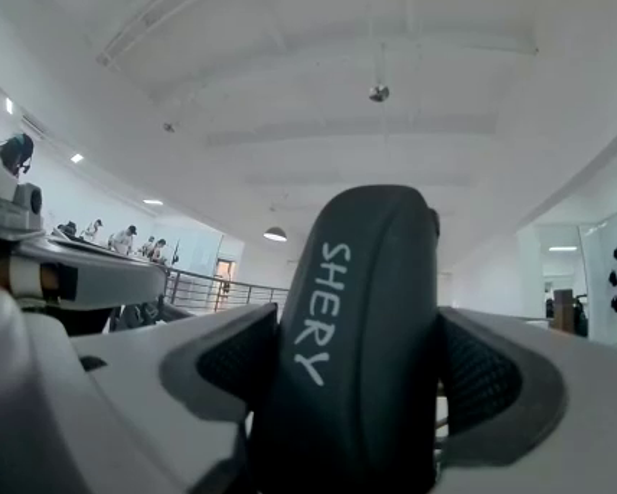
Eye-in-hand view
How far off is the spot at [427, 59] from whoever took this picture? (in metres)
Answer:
It's about 1.670 metres away.
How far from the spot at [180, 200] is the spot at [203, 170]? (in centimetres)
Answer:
That's roughly 88.9 centimetres.
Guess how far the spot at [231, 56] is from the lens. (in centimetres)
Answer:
226.9 centimetres from the camera.
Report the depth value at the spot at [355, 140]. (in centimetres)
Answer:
348.2 centimetres or so.
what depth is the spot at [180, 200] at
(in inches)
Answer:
I'd estimate 193.0 inches.
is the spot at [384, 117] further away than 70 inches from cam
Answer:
yep
